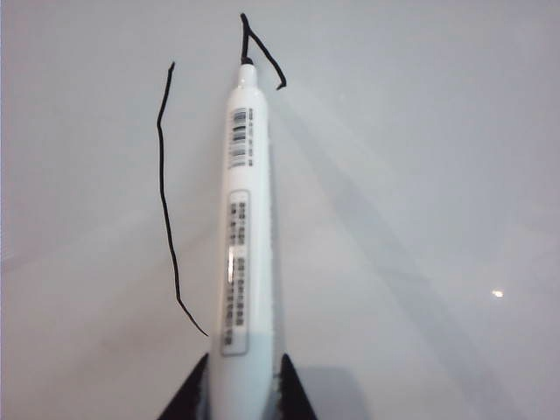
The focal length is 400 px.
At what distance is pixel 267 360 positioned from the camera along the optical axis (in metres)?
0.089

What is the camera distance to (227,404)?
81mm

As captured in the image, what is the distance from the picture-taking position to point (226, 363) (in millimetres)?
86

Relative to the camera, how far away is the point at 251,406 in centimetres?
8.1
